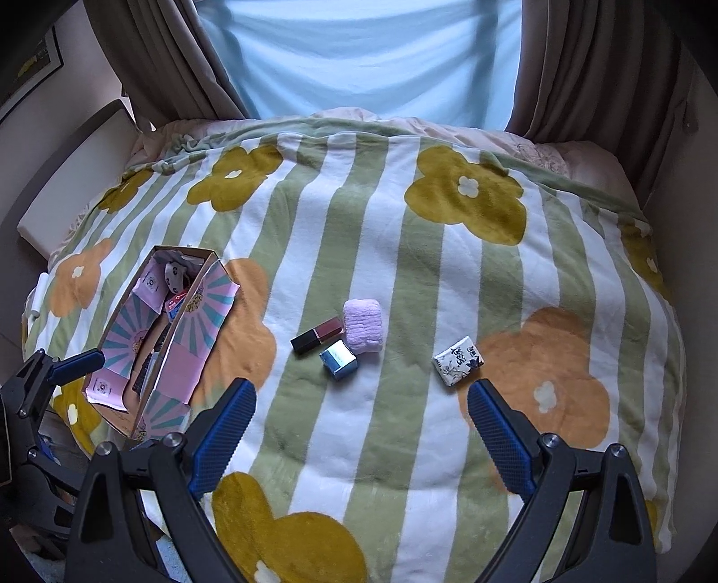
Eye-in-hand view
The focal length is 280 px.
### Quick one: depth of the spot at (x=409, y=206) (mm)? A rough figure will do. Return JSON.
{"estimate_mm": 442}

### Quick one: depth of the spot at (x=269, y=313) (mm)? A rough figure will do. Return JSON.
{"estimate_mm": 419}

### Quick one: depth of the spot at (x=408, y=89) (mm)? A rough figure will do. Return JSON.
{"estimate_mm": 656}

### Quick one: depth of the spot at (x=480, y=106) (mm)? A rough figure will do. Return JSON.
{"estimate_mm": 609}

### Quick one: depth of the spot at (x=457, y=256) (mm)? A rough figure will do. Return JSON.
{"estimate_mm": 394}

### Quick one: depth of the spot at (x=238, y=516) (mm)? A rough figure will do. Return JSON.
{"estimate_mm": 264}

